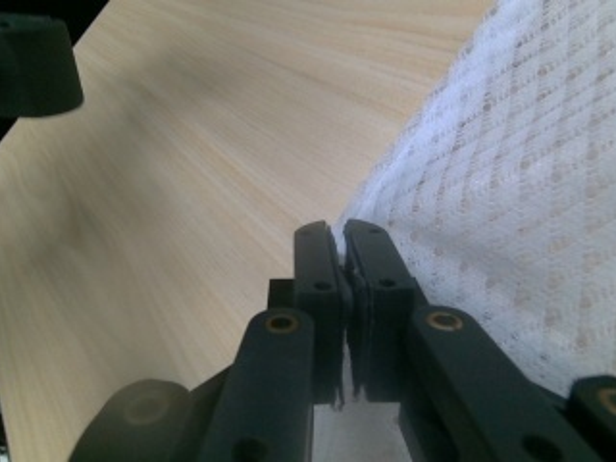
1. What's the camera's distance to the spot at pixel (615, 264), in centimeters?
9
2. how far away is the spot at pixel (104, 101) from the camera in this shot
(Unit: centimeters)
24
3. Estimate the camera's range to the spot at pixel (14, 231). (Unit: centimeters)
24
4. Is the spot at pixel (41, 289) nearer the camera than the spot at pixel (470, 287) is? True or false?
False
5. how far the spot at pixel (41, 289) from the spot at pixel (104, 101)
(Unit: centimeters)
11
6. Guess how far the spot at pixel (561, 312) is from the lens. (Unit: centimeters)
9
